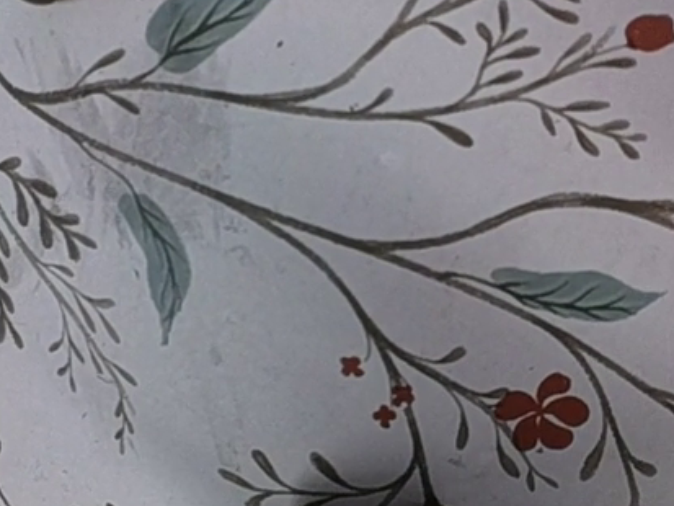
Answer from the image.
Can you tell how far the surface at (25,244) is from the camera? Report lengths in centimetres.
9.9 cm
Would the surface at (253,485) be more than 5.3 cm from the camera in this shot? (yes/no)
yes
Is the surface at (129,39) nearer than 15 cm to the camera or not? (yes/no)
yes
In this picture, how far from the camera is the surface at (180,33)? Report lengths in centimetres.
8.8 cm
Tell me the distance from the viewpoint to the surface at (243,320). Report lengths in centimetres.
9.3 cm
